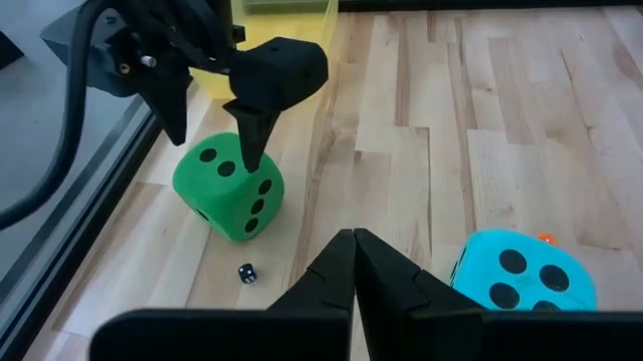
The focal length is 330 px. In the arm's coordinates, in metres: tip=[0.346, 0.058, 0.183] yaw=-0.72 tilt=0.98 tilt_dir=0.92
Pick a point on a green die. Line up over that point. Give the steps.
Green die: pixel (233, 196)
Going straight down, the gripper lands at: (365, 345)
Offset right in the picture ≈ -0.103 m
Offset up in the picture ≈ 0.109 m
Picture right, in the arm's axes = (cos(yaw), sin(yaw)) = (cos(-0.72), sin(-0.72)) = (0.752, -0.659)
Picture up, in the arm's axes = (-sin(yaw), cos(yaw)) = (0.659, 0.752)
Move = offset right × picture right + offset up × picture up = -0.103 × (0.752, -0.659) + 0.109 × (0.659, 0.752) = (-0.006, 0.150) m
New position = tip + move = (0.346, 0.058) + (-0.006, 0.150) = (0.340, 0.208) m
Length of the move = √((-0.006)² + 0.150²) = 0.150 m
Lined up already (within 0.02 m)? 0.150 ≥ 0.02, so no
